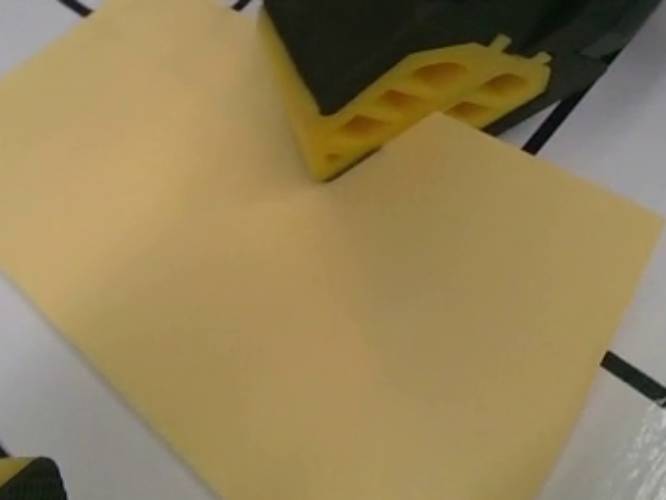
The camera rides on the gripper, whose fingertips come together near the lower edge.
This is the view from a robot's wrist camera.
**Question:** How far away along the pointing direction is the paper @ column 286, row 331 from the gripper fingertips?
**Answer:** 7.7 cm

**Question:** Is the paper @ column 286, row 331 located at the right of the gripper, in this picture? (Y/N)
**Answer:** N

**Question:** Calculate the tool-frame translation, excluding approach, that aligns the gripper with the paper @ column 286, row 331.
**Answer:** 2.3 cm left, then 2.9 cm down

